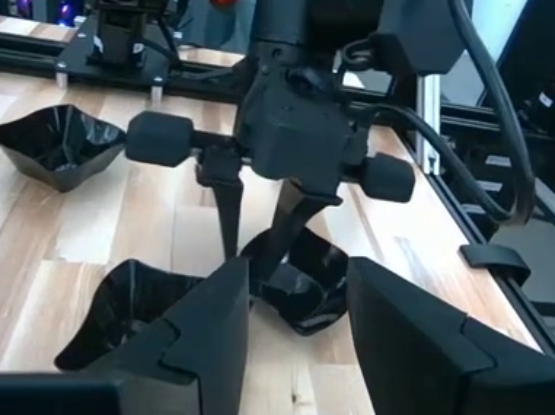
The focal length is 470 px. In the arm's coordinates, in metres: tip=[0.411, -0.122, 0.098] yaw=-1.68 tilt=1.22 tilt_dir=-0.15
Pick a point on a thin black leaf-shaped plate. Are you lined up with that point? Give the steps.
Thin black leaf-shaped plate: at (61, 144)
Where the gripper would land, going straight down: below the image
Error right in the image ≈ -0.166 m
Error up in the image ≈ 0.277 m
Image right, in the arm's axes = (cos(yaw), sin(yaw)) = (cos(-1.68), sin(-1.68)) = (-0.109, -0.994)
Image up, in the arm's axes = (-sin(yaw), cos(yaw)) = (0.994, -0.109)
Move = error right · image right + error up · image up = -0.166 · (-0.109, -0.994) + 0.277 · (0.994, -0.109) = (0.293, 0.135) m
Target = tip + move = (0.411, -0.122) + (0.293, 0.135) = (0.704, 0.013) m
Length of the move = √(0.293² + 0.135²) = 0.323 m
Lined up (within 0.02 m)? 0.323 ≥ 0.02, so no
